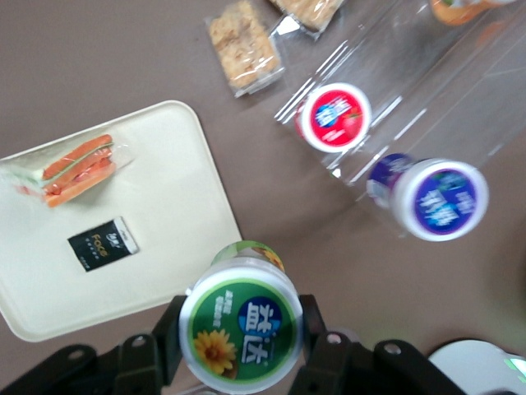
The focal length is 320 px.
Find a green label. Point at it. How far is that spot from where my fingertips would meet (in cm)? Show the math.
Where the fingertips would meet: pixel (246, 306), depth ≈ 15.5 cm
Green label: pixel (240, 322), depth ≈ 13.3 cm
Ahead = object depth - fingertip depth = 13.3 - 15.5 = -2.2 cm
Right of the fingertips ≈ -0.1 cm
Down from the fingertips ≈ -0.1 cm
Distance = √(ahead² + right² + down²) = √((-2.2)² + (-0.1)² + (-0.1)²) = 2.2 cm
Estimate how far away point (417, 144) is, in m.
0.428
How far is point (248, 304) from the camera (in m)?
0.133
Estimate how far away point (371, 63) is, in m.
0.405
